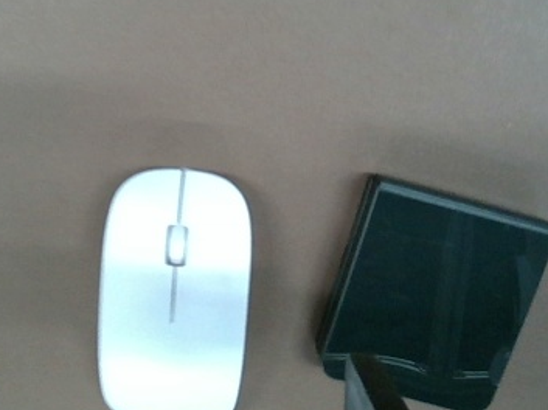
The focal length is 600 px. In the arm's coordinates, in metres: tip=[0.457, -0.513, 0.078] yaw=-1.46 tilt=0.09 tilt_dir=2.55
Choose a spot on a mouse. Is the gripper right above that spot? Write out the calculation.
Mouse: at (176, 243)
Going straight down, the gripper lands at: (188, 299)
Error right in the picture ≈ -0.004 m
Error up in the picture ≈ 0.023 m
Picture right, in the arm's axes = (cos(yaw), sin(yaw)) = (cos(-1.46), sin(-1.46)) = (0.111, -0.994)
Picture up, in the arm's axes = (-sin(yaw), cos(yaw)) = (0.994, 0.111)
Move = error right * picture right + error up * picture up = -0.004 * (0.111, -0.994) + 0.023 * (0.994, 0.111) = (0.022, 0.007) m
Target = tip + move = (0.457, -0.513) + (0.022, 0.007) = (0.479, -0.506) m
Distance to move = sqrt(0.022^2 + 0.007^2) = 0.023 m
Lined up (within 0.02 m)? 0.023 >= 0.02, so no
